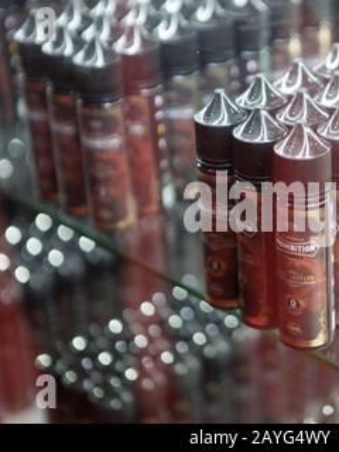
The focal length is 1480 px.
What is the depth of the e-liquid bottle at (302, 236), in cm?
70.4
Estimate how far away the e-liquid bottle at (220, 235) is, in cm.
74.4
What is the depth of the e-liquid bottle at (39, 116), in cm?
88.1
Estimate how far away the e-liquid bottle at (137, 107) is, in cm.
84.1
